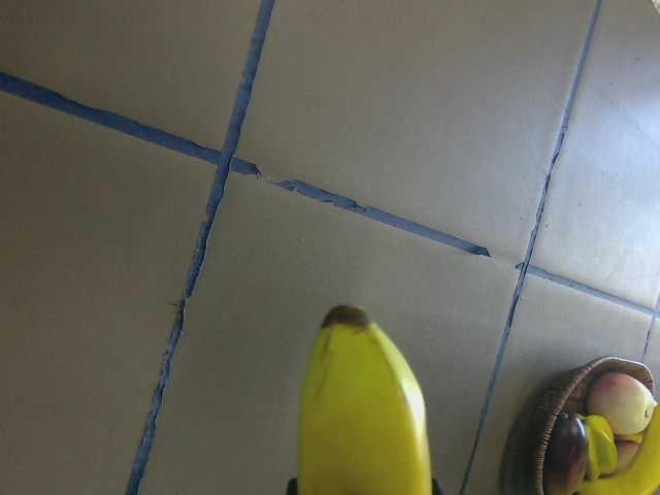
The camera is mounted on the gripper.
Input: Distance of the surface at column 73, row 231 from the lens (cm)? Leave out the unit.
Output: 30.3
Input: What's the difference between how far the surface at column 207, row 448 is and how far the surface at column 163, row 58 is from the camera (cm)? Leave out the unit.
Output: 6.2
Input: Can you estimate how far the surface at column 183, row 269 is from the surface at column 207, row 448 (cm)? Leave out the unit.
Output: 14.7
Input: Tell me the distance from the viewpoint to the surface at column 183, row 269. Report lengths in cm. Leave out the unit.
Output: 34.6
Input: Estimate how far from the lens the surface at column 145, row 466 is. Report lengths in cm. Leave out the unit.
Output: 35.3
